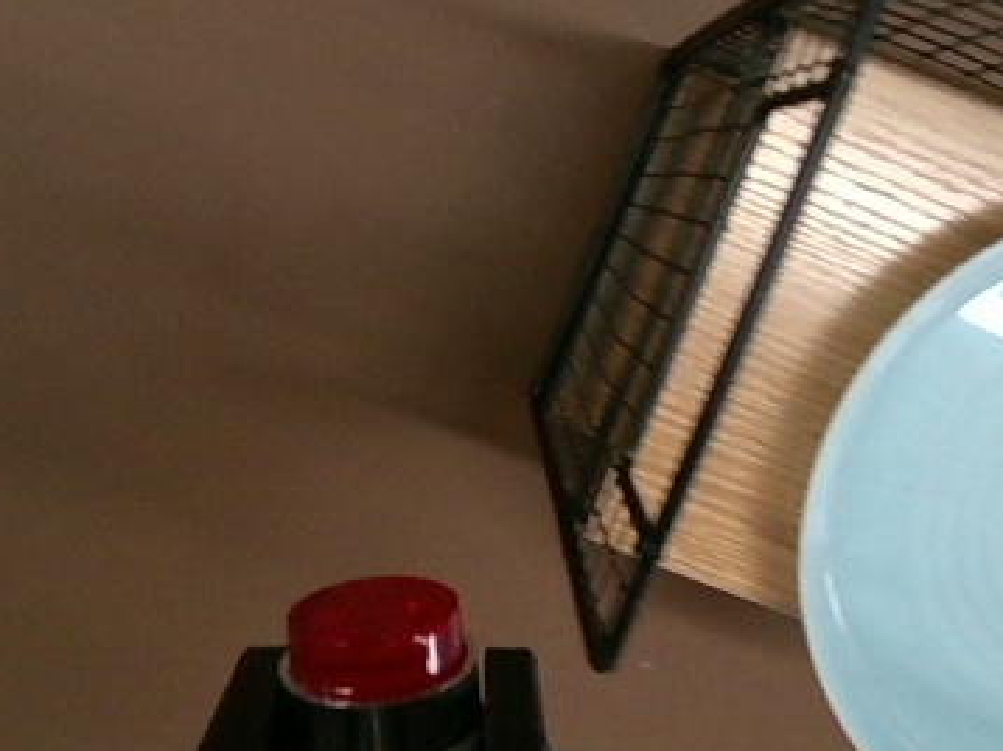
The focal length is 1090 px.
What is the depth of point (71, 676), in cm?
48.0
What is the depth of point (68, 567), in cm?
47.4
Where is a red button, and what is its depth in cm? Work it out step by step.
Pixel: (371, 640)
Edge pixels: (289, 640), (463, 640)
Apparent size = 463 − 289 = 174 px
Physical size ≈ 2.3 cm
Distance from the camera = focal length × physical size ÷ apparent size = 1090 × 2.3 ÷ 174 = 14.4 cm
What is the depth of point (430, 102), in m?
0.445
